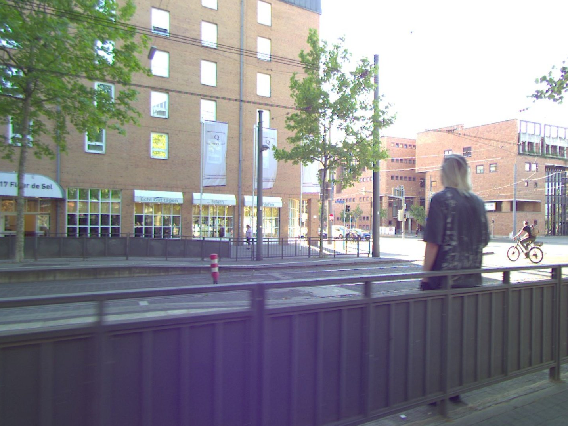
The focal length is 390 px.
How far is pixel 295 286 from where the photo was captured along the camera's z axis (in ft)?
31.7

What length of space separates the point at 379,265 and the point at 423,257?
11954 millimetres

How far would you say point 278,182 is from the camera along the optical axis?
31992 millimetres

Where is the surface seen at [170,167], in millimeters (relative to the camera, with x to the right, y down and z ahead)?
(-7906, -3093, 28311)

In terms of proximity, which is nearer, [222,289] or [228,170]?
[222,289]

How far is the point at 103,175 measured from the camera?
26.5m

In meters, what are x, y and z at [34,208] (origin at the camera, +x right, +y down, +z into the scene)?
(-15.08, -0.23, 25.01)

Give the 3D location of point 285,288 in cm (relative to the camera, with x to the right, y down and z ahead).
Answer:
(5, 176, 939)

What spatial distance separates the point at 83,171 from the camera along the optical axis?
85.4 feet

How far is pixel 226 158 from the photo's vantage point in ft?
98.6

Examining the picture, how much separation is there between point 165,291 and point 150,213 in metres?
25.6

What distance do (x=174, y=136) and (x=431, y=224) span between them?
90.9 feet

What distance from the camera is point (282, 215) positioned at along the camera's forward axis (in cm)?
3210

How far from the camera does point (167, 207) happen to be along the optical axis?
28.4 meters

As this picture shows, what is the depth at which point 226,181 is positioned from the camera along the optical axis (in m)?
30.0

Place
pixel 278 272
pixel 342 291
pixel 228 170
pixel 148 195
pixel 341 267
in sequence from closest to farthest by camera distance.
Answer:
pixel 342 291, pixel 278 272, pixel 341 267, pixel 148 195, pixel 228 170

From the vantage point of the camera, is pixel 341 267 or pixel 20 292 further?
pixel 341 267

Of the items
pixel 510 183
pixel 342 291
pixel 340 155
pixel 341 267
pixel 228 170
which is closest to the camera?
pixel 342 291

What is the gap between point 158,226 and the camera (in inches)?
1345

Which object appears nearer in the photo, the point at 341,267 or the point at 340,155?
the point at 341,267

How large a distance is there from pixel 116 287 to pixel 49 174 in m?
19.1

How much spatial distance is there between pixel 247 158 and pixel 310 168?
5596 mm

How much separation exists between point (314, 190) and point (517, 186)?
50.7 meters
